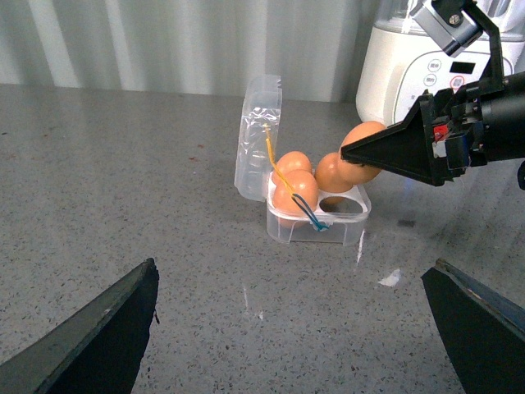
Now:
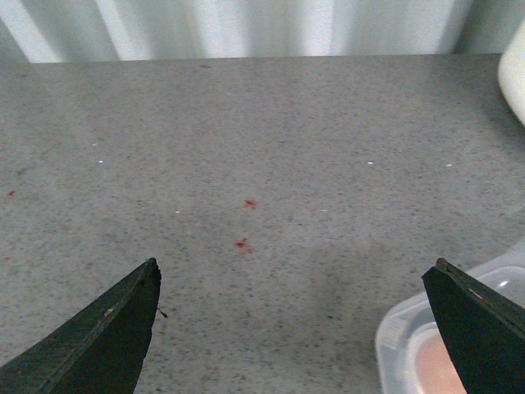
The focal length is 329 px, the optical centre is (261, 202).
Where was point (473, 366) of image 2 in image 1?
on the gripper
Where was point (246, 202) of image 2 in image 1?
[198, 145]
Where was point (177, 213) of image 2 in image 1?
[155, 147]
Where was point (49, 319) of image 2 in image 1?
[72, 177]
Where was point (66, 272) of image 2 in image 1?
[82, 163]
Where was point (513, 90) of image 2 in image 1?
[358, 106]
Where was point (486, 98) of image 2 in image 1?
[353, 119]
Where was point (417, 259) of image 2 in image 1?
hidden
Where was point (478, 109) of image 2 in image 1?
[347, 123]
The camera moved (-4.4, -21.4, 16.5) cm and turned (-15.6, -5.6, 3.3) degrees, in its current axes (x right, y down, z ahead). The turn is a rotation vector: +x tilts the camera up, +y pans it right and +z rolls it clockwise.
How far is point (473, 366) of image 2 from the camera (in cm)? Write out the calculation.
Same point in image 1: it moves with the camera, so can't triangulate
Estimated depth ≈ 8.1 cm
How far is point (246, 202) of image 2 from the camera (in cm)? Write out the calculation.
Same point in image 1: (198, 145)
Lens distortion: small
Corrected for the turn = (198, 145) rotated by (15.6, 5.6, -3.3) degrees = (221, 50)
Parallax in y = 50 - 202 = -152 px
Pixels from centre = 50 - 202 = -152 px
Depth = (focal length * move down - pixels from centre * move ahead) / parallax = (329 * (-21.4) - (-152) * 16.5) / (-152) = (-7040.6 - (-2508)) / (-152) = -4532.6 / (-152) = 29.8 cm
